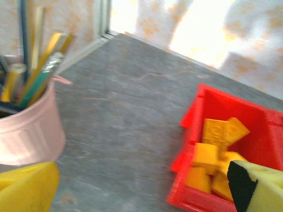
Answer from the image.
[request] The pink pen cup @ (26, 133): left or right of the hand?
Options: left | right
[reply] left
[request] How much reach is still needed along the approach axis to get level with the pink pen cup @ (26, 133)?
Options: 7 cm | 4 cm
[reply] 7 cm
